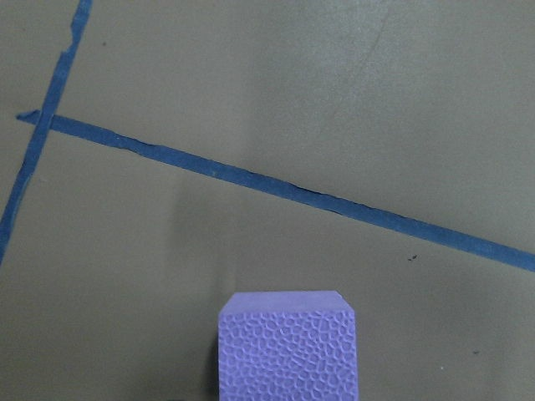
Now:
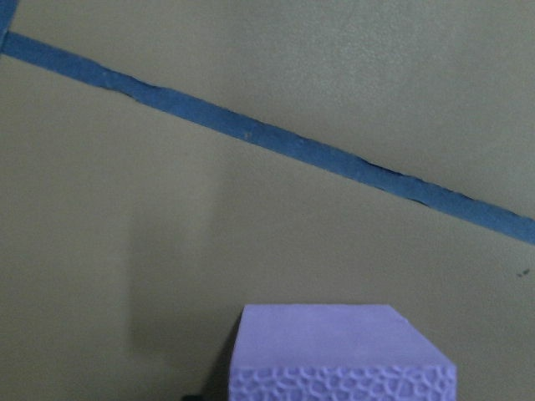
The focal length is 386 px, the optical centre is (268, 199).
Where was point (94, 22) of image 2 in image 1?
[110, 105]
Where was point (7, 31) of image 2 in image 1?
[54, 114]
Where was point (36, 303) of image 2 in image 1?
[75, 296]
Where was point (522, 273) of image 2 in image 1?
[411, 258]
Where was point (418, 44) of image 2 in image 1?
[326, 105]
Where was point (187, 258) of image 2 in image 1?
[177, 259]
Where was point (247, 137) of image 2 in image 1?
[213, 174]
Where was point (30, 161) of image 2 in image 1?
[70, 199]
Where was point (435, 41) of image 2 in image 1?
[338, 102]
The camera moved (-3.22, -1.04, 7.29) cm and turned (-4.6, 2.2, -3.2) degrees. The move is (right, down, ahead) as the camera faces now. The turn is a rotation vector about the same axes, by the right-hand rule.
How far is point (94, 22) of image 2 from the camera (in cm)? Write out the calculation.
Same point in image 1: (110, 105)
Lens distortion: small
Without the rotation = (110, 105) rotated by (4.6, -2.2, 3.2) degrees = (95, 60)
Shift in y = 60 − 22 = 38 px
Pixels from centre = 60 − 199 = -139 px
Depth = (focal length × move down − pixels from centre × move ahead) ÷ shift = (386 × (-1.04) − (-139) × 7.29) ÷ 38 = (-401.44 − (-1013.31)) ÷ 38 = 611.87 ÷ 38 = 16.1 cm
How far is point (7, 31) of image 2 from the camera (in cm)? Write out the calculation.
Same point in image 1: (54, 114)
Lens distortion: small
Without the rotation = (54, 114) rotated by (4.6, -2.2, 3.2) degrees = (35, 66)
Shift in y = 66 − 31 = 35 px
Pixels from centre = 66 − 199 = -133 px
Depth = (focal length × move down − pixels from centre × move ahead) ÷ shift = (386 × (-1.04) − (-133) × 7.29) ÷ 35 = (-401.44 − (-969.57)) ÷ 35 = 568.13 ÷ 35 = 16.2 cm
